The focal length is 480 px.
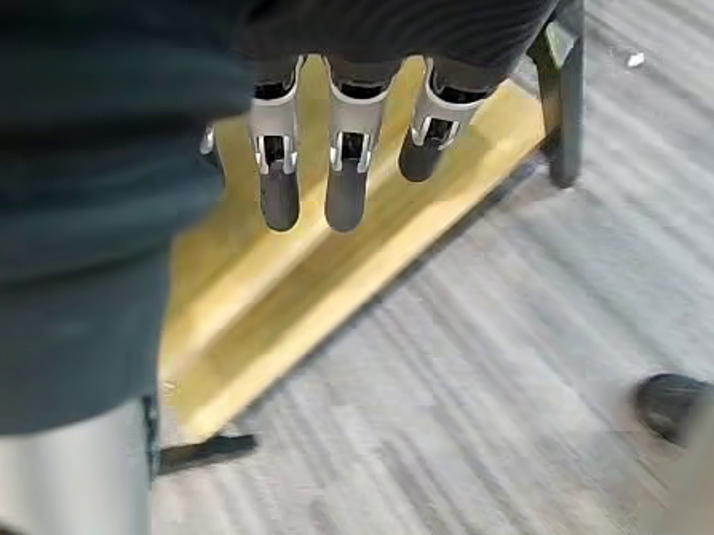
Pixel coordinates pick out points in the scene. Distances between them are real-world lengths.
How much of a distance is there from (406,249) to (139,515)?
475mm

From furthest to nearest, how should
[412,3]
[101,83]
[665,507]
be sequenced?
[665,507] → [412,3] → [101,83]

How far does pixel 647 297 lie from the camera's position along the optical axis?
1.689 feet

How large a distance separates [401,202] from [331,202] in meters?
0.35

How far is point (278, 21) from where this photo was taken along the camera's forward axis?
0.214 ft

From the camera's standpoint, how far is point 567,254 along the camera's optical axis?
1.802 feet

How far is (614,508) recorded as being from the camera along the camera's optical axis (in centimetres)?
50.2

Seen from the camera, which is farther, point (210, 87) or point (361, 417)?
point (361, 417)

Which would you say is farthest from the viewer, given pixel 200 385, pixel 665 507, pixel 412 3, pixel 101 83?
pixel 200 385

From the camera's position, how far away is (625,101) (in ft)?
1.79

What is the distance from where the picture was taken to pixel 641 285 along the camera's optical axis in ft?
1.70

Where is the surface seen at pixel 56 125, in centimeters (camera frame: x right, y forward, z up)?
(-2.7, 4.1, 1.3)

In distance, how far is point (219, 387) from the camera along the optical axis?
57.5 centimetres

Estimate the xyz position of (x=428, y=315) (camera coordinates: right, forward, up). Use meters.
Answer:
(0.087, 0.600, -0.058)

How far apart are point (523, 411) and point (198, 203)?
0.55 m

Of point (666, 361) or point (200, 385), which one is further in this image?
point (200, 385)

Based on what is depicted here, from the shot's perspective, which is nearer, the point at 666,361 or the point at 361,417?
the point at 666,361

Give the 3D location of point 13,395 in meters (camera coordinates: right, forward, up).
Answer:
(-0.037, 0.050, -0.014)

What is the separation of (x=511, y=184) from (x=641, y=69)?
7.03 inches

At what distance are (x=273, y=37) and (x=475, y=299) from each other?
0.54 meters

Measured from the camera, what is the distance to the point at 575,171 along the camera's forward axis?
1.789ft

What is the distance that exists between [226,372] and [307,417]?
135 millimetres

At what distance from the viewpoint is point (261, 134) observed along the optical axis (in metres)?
0.14
